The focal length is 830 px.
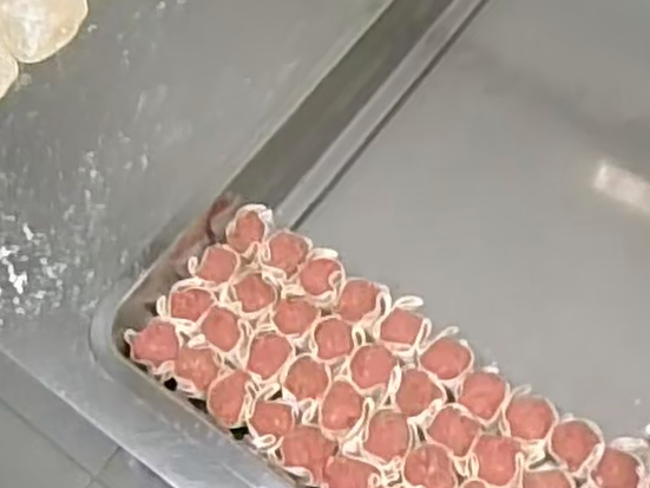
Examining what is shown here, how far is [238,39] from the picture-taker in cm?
65.0

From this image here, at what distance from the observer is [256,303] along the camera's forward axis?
20.08 inches

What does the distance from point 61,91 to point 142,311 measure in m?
0.21

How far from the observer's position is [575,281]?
55.9 centimetres

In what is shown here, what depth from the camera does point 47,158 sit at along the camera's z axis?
612 millimetres

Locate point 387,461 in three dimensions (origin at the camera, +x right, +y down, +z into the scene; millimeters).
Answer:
(34, 120, 460)

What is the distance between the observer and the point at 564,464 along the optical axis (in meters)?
0.45

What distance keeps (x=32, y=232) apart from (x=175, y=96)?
144 mm

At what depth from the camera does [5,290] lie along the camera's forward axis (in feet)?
1.85

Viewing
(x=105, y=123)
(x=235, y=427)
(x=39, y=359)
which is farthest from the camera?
(x=105, y=123)

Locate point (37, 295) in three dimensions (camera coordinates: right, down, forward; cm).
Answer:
(-19.3, 3.5, 56.0)

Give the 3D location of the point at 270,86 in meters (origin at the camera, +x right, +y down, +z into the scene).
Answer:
(-0.041, -0.117, 0.622)

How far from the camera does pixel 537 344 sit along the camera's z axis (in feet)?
1.75

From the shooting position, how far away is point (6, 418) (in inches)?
53.15

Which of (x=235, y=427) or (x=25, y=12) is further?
(x=25, y=12)

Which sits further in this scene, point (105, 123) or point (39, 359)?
point (105, 123)

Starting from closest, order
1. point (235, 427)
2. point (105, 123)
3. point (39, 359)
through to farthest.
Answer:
1. point (235, 427)
2. point (39, 359)
3. point (105, 123)

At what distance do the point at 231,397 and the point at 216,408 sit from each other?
0.035ft

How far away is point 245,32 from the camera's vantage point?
2.141ft

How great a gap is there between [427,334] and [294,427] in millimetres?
95

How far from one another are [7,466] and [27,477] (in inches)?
1.59

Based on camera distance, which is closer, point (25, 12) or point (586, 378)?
point (586, 378)

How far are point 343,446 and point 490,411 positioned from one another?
84 mm
